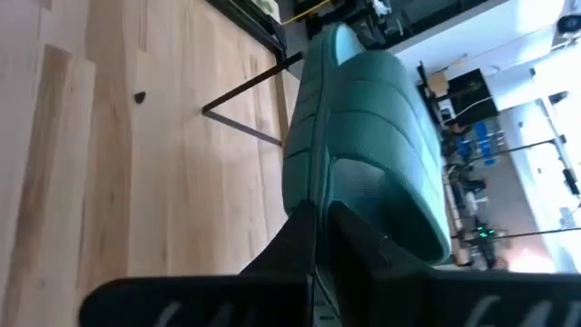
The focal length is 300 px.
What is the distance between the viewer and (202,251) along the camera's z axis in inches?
14.63

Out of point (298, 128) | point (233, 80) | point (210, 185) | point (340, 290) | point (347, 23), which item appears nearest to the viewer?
point (340, 290)

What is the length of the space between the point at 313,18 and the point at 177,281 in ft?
12.16

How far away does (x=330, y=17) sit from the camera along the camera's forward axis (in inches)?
127.36

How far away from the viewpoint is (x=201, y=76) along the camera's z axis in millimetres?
457

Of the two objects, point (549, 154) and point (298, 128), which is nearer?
point (298, 128)

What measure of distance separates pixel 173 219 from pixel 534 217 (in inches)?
167.21

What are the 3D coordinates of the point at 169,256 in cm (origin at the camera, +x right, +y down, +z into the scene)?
(-14.4, 10.5, 33.1)

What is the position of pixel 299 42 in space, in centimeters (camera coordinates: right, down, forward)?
(2.9, -124.5, 301.4)

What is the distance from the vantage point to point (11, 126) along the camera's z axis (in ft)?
0.81

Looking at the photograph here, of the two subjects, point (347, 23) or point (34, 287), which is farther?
point (347, 23)

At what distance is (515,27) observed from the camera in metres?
4.27

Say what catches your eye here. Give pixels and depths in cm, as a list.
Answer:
- strap (312, 196): 10.3 cm

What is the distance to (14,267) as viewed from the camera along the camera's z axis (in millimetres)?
224

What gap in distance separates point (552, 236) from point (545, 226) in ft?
0.42

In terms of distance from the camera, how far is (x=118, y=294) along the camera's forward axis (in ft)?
0.12

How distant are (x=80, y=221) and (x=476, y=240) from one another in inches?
135.07

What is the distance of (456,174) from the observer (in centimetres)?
311.5
